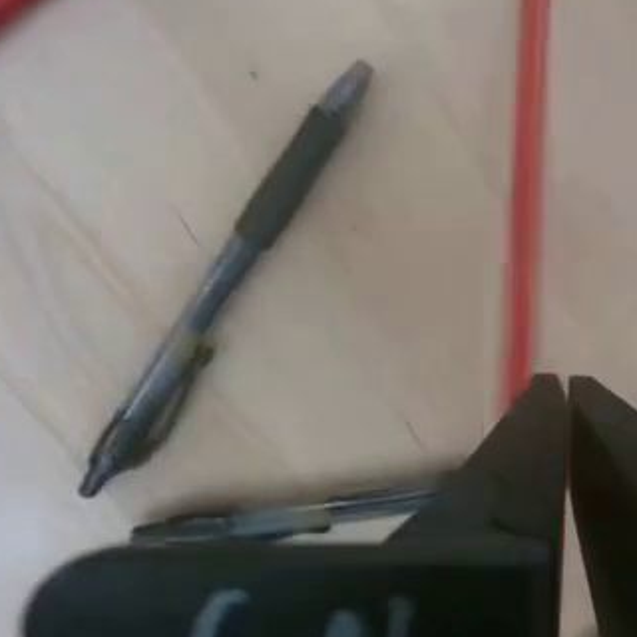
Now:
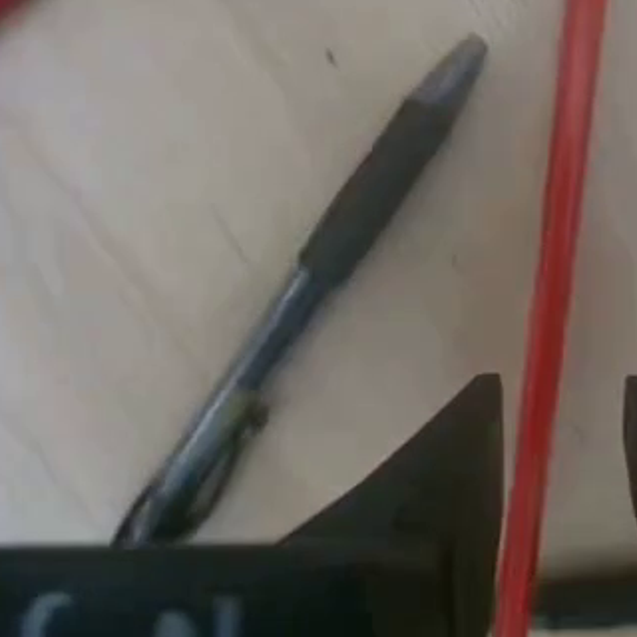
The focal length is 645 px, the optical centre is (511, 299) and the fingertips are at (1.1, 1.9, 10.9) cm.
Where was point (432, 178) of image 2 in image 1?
[336, 166]
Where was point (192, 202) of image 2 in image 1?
[144, 186]
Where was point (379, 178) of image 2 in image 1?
[295, 167]
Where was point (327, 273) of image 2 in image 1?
[257, 238]
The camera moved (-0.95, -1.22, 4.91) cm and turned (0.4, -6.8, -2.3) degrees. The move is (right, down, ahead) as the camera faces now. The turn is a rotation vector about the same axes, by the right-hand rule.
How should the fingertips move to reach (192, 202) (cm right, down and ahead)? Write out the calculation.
Same point in image 1: (144, 186)
Lens distortion: small
Without the rotation = (144, 186) rotated by (-0.4, 6.8, 2.3) degrees = (244, 185)
Shift in x = 244 - 192 = 52 px
Pixels from centre = 244 - 511 = -267 px
Depth = (focal length * move right - pixels from centre * move ahead) / shift = (645 * (-0.95) - (-267) * 4.91) / 52 = (-612.75 - (-1310.97)) / 52 = 698.22 / 52 = 13.4 cm
Right of the camera = (x - centre x) * depth / focal length = (192 - 511) * 13.4 / 645 = -6.6 cm
Down from the camera = (y - centre y) * depth / focal length = (202 - 299) * 13.4 / 645 = -2.0 cm
Offset = (right, down, depth) - fingertips = (-6.6, -2.0, 13.4) - (1.1, 1.9, 10.9) = (-7.7, -3.9, 2.5) cm
Between the fingers? no
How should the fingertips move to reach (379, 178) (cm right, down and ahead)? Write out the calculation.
Same point in image 1: (295, 167)
Lens distortion: small, but there's too little parallax to triangulate reliably
Estimated depth: about 13.0 cm
Right of the camera = (x - centre x) * depth / focal length = (379 - 511) * 13.0 / 645 = -2.7 cm
Down from the camera = (y - centre y) * depth / focal length = (178 - 299) * 13.0 / 645 = -2.4 cm
Offset = (right, down, depth) - fingertips = (-2.7, -2.4, 13.0) - (1.1, 1.9, 10.9) = (-3.8, -4.3, 2.1) cm
Between the fingers? no
